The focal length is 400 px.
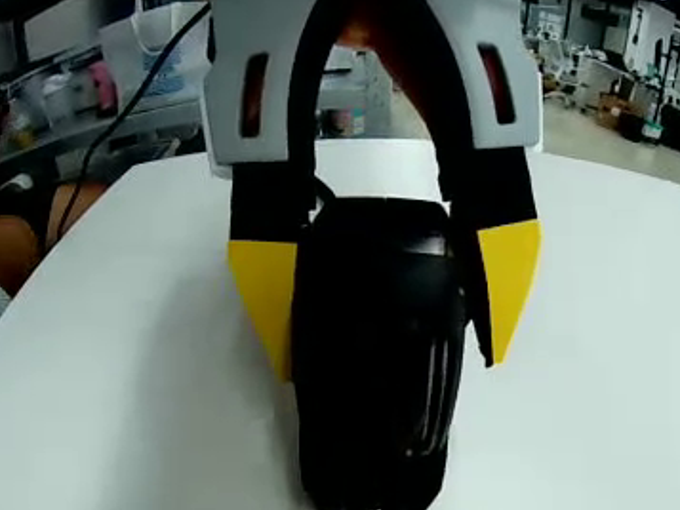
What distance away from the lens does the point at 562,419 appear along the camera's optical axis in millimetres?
141

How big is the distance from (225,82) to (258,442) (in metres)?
0.128

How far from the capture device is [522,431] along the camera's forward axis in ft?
0.457

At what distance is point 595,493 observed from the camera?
11.2cm

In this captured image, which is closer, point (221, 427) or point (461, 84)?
point (461, 84)

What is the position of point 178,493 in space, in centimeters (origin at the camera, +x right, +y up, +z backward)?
(-6.4, -8.6, -12.4)

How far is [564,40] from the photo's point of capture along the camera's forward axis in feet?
14.312

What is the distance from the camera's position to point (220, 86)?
4.20 inches

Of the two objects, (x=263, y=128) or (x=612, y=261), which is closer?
(x=263, y=128)

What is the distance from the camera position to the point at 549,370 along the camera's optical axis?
16.4 centimetres

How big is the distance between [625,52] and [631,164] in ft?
8.725

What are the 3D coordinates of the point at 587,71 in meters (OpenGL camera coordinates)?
(2.976, 2.542, -4.066)

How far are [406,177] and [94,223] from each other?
27.7cm

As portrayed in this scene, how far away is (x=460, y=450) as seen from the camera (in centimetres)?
13.5

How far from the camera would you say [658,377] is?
0.508 feet

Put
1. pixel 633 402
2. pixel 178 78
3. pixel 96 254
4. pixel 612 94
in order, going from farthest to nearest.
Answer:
pixel 612 94, pixel 178 78, pixel 96 254, pixel 633 402

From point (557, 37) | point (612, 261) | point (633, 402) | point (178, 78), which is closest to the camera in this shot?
point (633, 402)

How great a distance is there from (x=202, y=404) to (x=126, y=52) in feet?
3.225

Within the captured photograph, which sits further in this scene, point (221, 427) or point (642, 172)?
point (642, 172)

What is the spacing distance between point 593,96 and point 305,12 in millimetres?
5437

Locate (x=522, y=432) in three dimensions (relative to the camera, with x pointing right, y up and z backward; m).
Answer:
(0.074, -0.069, -0.138)

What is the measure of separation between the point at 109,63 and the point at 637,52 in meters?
5.823

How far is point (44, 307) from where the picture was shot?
225mm
